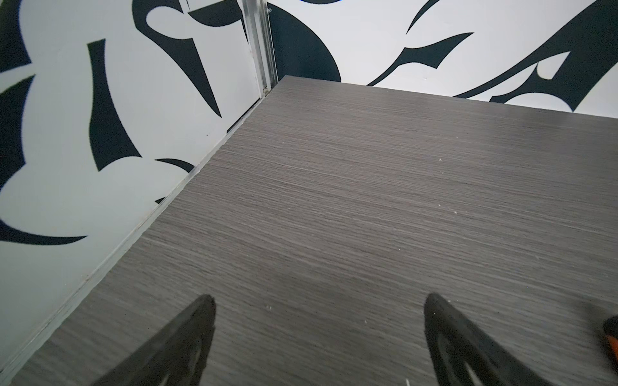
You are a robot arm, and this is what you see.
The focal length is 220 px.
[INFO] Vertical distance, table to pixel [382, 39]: 0.075 metres.
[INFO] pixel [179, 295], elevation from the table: 0.000 metres.
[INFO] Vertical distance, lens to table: 0.176 metres.
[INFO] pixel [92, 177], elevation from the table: 0.037 metres.
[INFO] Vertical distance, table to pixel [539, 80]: 0.033 metres.
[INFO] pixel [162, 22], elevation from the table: 0.129 metres.
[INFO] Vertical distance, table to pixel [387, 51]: 0.058 metres.
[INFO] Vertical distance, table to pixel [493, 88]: 0.017 metres.
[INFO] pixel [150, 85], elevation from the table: 0.081 metres.
